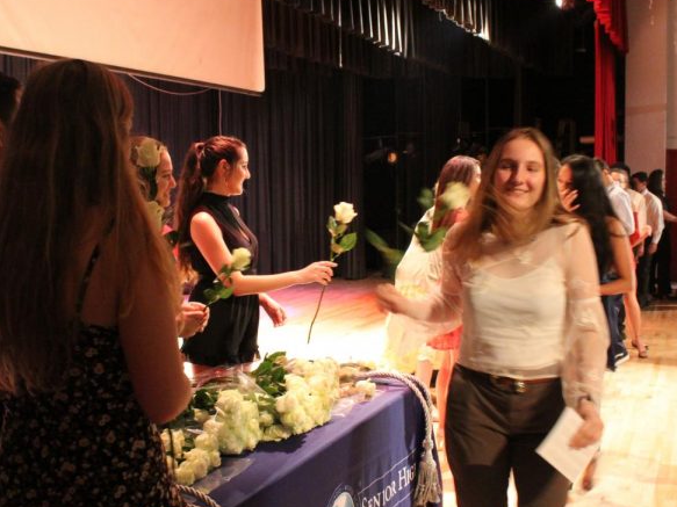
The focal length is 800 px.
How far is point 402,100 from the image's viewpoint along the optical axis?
1287 cm

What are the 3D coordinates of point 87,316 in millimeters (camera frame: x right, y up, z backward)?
(-363, -91, -1135)

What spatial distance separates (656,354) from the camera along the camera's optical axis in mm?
6761

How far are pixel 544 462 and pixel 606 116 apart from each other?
370 inches

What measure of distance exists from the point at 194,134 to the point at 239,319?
802cm

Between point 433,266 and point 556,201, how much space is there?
1.51 meters

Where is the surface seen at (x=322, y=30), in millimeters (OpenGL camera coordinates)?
(-190, 2554, -9121)

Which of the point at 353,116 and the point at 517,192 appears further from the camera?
the point at 353,116

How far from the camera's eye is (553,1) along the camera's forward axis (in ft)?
35.5

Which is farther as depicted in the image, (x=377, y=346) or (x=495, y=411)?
(x=377, y=346)

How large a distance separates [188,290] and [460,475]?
55.4 inches

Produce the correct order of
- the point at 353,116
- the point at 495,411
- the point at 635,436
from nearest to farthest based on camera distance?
the point at 495,411
the point at 635,436
the point at 353,116

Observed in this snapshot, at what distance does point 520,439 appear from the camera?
2.05 m

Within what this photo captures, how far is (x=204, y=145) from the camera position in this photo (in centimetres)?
293

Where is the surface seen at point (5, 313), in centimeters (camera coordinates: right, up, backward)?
(-48, -9, -112)

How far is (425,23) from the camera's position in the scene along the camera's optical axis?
33.0 feet

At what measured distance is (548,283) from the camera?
2.05 meters

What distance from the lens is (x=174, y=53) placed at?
573 cm

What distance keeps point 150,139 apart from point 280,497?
2.97ft

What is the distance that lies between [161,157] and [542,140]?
103cm

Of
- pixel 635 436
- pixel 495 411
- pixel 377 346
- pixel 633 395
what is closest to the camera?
pixel 495 411

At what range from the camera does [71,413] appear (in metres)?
1.15

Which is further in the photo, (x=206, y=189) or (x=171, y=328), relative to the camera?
(x=206, y=189)
